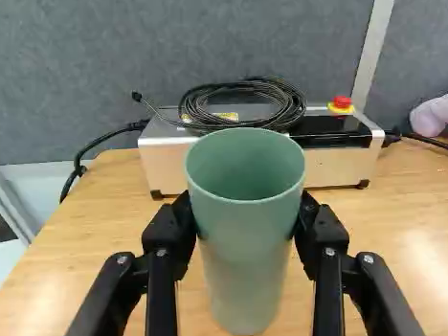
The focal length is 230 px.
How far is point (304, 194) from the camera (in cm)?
17.6
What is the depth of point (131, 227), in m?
0.30
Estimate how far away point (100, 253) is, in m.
0.27
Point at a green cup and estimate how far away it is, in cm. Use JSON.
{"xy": [245, 171], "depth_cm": 18.2}
